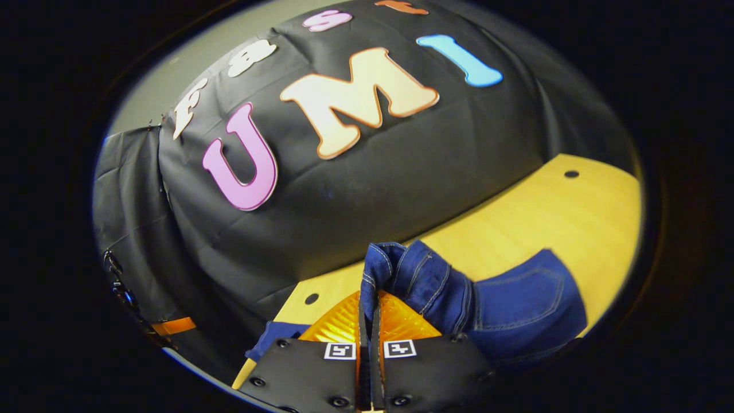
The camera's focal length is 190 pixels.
<question>depth of the spot at pixel [453, 256]
A: 75.2cm
B: 36.1cm</question>
<answer>B</answer>
<question>Depth estimate for the spot at pixel [386, 232], please.
A: 98.3cm
B: 25.4cm
C: 50.0cm</question>
<answer>C</answer>
<question>At what distance from the camera does the spot at pixel [330, 222] appear?
A: 49.6cm
B: 11.0cm
C: 23.3cm
D: 105.3cm</question>
<answer>A</answer>
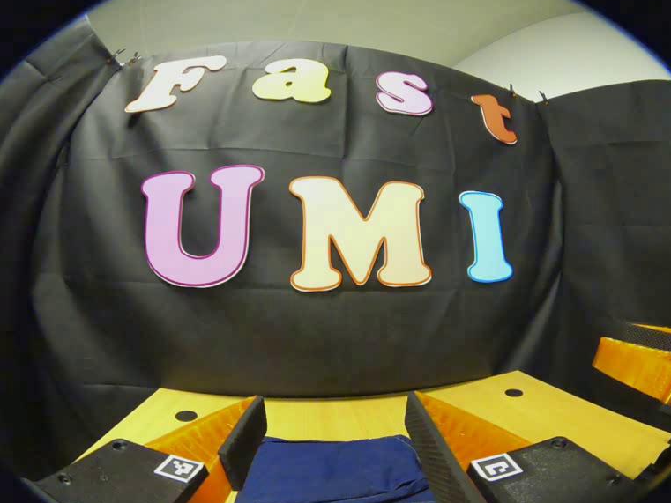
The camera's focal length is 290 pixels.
<question>depth of the spot at pixel [167, 357]
A: 27.5cm
B: 13.4cm
C: 56.2cm</question>
<answer>C</answer>
<question>Depth estimate for the spot at pixel [406, 125], please.
A: 23.0cm
B: 68.7cm
C: 39.7cm</question>
<answer>B</answer>
<question>At what distance from the camera does the spot at pixel [137, 410] appear?
A: 79.3cm
B: 45.6cm</question>
<answer>B</answer>
